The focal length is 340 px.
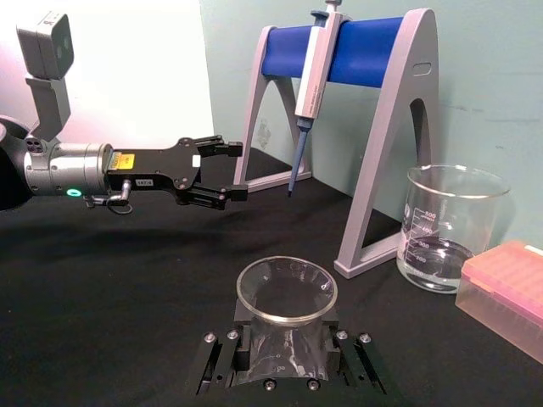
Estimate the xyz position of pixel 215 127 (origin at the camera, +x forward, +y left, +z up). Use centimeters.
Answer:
(109.5, 17.8, 25.0)

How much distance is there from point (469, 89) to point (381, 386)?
0.362 m

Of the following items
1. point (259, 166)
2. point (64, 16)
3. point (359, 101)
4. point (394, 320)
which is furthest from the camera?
point (259, 166)

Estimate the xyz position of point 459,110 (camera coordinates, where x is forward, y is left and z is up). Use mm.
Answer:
(384, -220, 108)

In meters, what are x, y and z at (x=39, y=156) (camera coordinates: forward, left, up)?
(0.325, 0.226, 0.046)

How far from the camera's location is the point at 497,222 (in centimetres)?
37.5

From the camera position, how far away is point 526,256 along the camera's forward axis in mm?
321

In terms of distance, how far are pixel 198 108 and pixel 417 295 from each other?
90.5cm

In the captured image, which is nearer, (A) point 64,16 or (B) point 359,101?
(A) point 64,16

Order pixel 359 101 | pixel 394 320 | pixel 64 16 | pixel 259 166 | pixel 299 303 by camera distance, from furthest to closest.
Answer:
pixel 259 166 → pixel 359 101 → pixel 394 320 → pixel 64 16 → pixel 299 303

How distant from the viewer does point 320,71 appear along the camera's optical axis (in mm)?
391

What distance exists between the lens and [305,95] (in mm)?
401

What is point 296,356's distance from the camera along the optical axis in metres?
0.139

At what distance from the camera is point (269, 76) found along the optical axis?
0.542 metres

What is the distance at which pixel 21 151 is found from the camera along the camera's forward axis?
1.080 ft

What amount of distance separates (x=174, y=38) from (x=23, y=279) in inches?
31.24

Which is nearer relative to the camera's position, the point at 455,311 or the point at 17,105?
the point at 455,311

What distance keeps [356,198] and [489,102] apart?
174 millimetres

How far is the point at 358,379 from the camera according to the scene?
122 millimetres

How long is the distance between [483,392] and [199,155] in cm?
33.4

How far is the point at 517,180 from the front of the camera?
34.7 centimetres

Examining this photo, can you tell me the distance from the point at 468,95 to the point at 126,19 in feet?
2.876

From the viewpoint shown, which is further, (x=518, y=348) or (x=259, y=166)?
(x=259, y=166)
